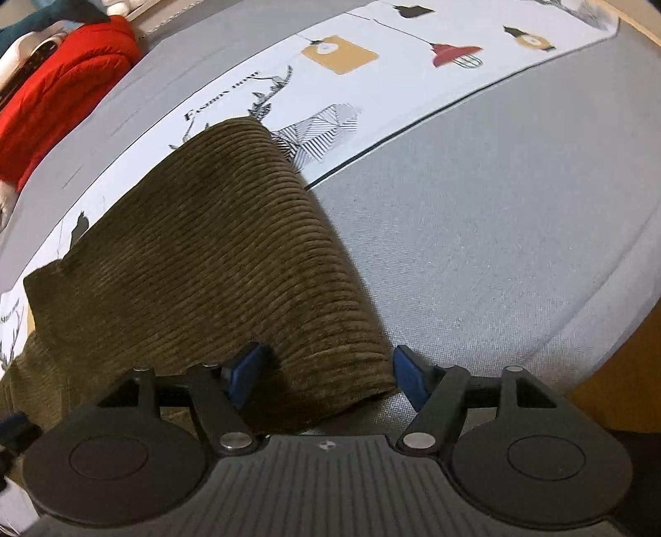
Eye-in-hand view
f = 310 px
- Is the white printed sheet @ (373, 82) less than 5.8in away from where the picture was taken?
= No.
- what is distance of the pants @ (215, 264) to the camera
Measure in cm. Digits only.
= 18.1
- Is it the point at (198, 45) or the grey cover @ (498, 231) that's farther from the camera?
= point at (198, 45)
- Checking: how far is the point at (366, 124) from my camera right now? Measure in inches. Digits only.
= 10.4
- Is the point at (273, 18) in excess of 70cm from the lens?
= No.
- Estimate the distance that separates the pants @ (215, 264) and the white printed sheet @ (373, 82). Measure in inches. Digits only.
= 10.0
